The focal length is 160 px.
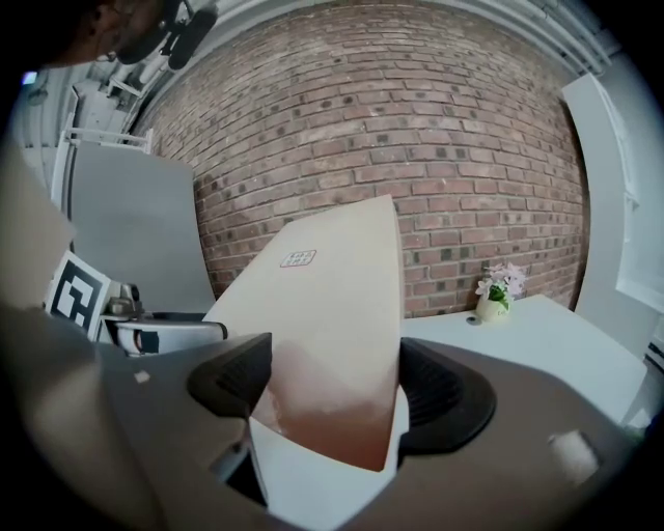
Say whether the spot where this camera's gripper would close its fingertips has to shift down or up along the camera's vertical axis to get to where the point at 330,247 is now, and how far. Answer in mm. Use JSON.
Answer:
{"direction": "up", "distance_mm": 65}

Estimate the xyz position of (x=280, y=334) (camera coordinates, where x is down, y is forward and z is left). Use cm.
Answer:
(5.0, 9.8, 3.7)

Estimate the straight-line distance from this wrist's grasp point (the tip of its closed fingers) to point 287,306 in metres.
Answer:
0.03

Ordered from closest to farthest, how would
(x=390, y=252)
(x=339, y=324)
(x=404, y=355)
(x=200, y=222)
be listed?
1. (x=404, y=355)
2. (x=339, y=324)
3. (x=390, y=252)
4. (x=200, y=222)

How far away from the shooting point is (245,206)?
0.55m

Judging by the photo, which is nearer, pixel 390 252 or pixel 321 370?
pixel 321 370

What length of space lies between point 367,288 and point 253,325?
92mm

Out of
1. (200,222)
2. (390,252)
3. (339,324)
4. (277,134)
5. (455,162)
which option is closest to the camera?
(339,324)

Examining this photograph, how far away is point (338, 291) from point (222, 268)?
0.75 m

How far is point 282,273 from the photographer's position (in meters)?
0.14

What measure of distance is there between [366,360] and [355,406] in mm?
23

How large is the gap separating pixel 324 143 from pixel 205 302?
77.4 centimetres

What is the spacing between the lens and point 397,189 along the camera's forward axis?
17.83 inches

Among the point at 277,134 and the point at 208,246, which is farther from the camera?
the point at 208,246

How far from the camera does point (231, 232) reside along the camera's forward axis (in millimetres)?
584

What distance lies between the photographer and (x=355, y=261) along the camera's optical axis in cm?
11.7

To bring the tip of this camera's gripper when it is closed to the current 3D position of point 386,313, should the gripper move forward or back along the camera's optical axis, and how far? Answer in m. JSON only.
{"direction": "back", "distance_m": 0.023}

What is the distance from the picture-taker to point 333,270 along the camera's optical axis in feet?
0.39

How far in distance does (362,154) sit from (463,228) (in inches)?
16.62

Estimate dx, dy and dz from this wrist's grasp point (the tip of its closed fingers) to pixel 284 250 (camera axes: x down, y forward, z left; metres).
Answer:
(-0.064, 0.054, 0.046)

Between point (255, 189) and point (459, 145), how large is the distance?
0.75 metres

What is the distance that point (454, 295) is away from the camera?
49.7cm

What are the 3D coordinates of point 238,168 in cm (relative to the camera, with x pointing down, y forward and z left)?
(-37.3, 51.5, 38.8)

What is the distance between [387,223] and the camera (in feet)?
0.45

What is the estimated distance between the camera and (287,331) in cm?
9.8

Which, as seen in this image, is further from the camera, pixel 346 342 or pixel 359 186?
pixel 359 186

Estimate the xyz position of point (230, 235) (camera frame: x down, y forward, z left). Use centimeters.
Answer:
(-10.8, 58.9, 44.1)
